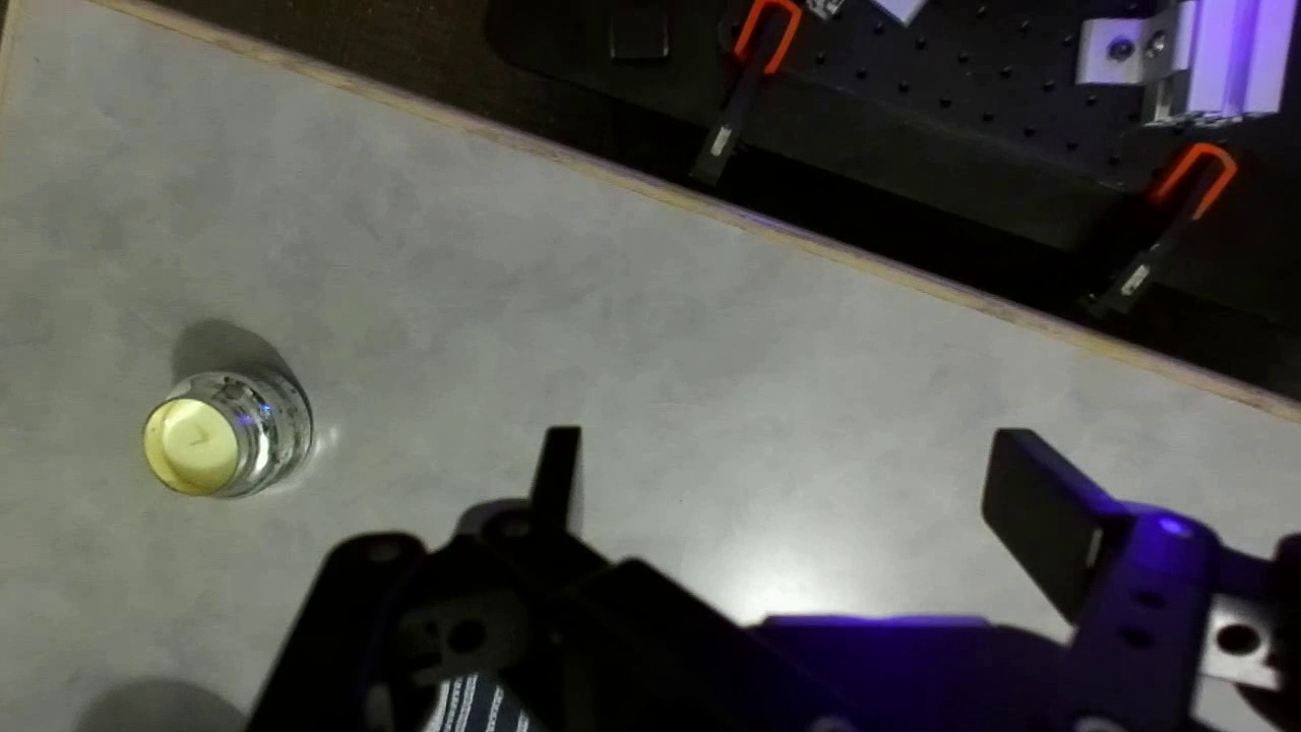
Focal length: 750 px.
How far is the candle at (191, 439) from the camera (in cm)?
44.2
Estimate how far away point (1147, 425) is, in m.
0.429
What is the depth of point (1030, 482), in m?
0.143
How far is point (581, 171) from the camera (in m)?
0.434
